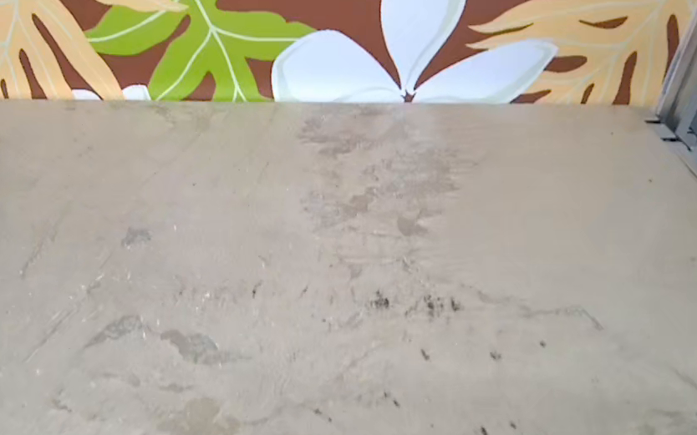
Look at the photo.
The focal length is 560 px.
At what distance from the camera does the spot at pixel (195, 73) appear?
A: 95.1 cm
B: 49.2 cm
B
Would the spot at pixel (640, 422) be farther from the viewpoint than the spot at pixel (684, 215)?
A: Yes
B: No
B
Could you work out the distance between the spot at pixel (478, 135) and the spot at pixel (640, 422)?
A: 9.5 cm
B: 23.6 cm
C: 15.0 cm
B
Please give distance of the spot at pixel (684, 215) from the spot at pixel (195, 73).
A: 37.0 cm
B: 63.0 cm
A
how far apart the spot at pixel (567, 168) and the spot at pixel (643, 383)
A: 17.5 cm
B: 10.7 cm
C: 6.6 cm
A
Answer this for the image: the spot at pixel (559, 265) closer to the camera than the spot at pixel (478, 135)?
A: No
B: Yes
B
